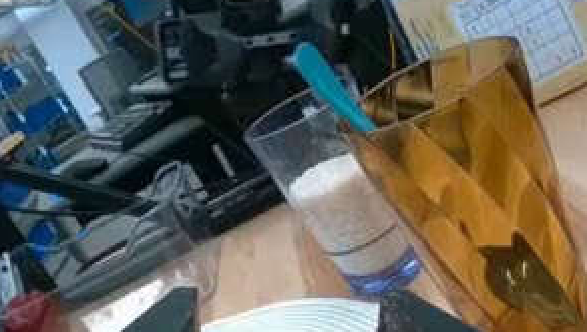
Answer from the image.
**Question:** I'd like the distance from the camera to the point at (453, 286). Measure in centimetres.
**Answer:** Close to 33.4 cm.

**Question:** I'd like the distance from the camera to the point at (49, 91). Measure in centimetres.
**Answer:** Close to 489.3 cm.

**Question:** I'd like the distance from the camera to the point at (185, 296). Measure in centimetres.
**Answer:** Close to 10.0 cm.

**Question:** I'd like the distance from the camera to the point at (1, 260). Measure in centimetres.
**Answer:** Close to 77.0 cm.

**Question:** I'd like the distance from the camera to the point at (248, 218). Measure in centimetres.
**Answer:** Close to 80.4 cm.

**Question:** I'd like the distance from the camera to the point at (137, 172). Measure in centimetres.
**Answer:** Close to 133.3 cm.

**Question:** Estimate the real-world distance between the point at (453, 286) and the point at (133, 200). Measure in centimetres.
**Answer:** Around 54.1 cm, point to point.

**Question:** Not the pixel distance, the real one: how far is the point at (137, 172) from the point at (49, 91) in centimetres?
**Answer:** approx 392.6 cm

